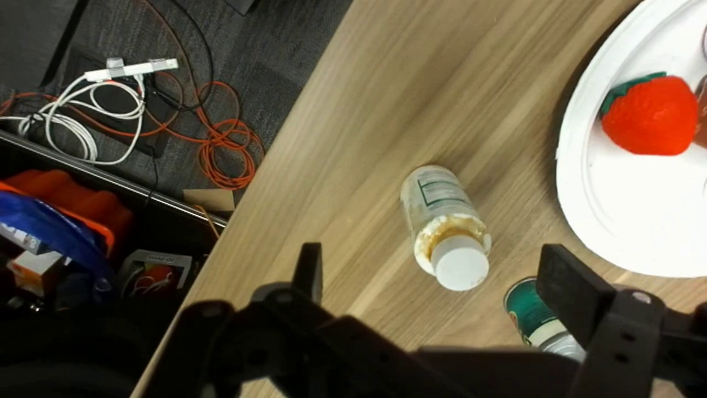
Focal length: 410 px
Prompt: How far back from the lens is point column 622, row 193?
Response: Approx. 28.5 centimeters

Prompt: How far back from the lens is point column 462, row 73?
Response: Approx. 25.1 centimeters

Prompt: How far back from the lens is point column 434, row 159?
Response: Approx. 27.7 centimeters

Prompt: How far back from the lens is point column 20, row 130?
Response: Approx. 133.8 centimeters

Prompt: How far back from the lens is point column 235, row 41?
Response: Approx. 124.8 centimeters

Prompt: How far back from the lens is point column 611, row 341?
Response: Approx. 9.0 centimeters

